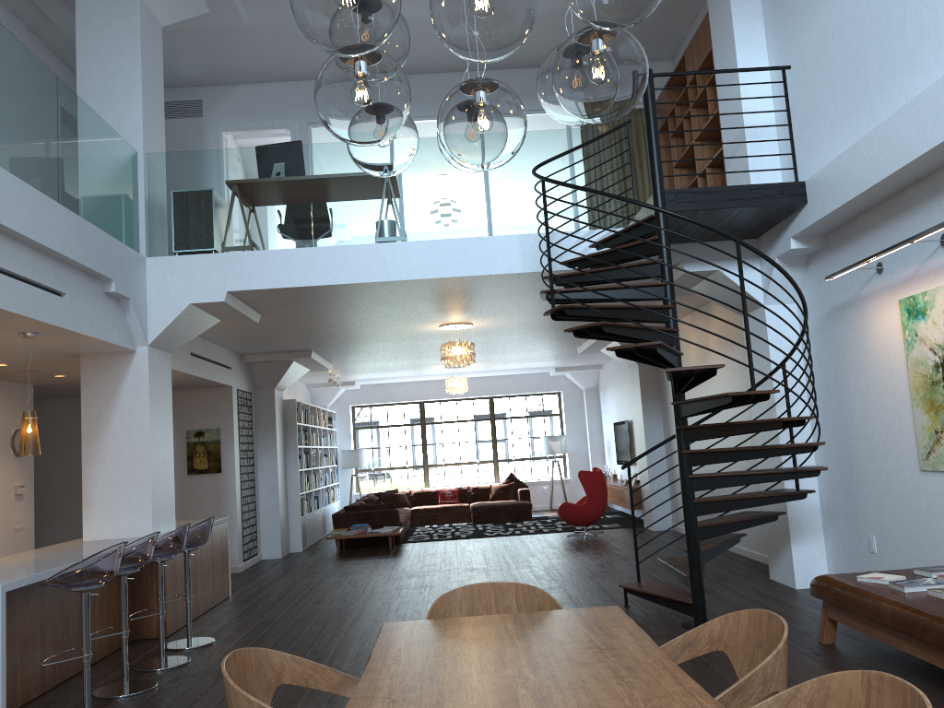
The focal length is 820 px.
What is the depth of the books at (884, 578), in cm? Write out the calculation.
Opposite edges: (857, 575), (904, 580)
True span ≈ 29.1 cm
Span in pixels = √((904 - 857)² + (580 - 575)²) = 47 px
Distance = focal length · true span / span in pixels = 820 · 29.1 / 47 = 507.7 cm
